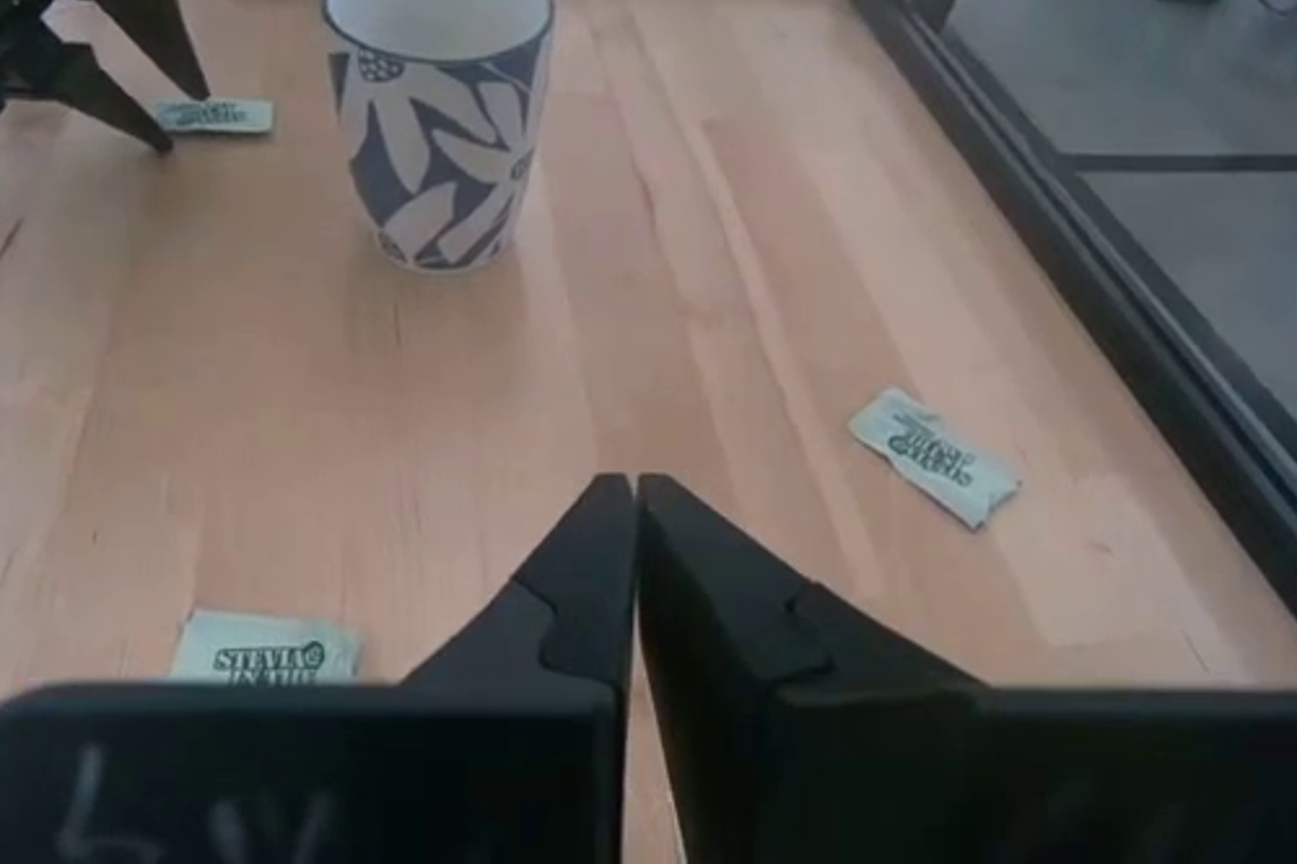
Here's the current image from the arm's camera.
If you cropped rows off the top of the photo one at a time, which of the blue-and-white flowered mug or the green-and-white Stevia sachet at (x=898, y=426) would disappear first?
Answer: the blue-and-white flowered mug
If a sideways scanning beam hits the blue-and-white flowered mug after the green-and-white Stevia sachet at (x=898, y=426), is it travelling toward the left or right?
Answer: left
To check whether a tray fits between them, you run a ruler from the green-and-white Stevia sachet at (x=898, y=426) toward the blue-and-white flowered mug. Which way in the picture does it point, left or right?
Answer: left
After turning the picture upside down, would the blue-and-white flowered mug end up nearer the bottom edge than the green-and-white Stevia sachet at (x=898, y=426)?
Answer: yes
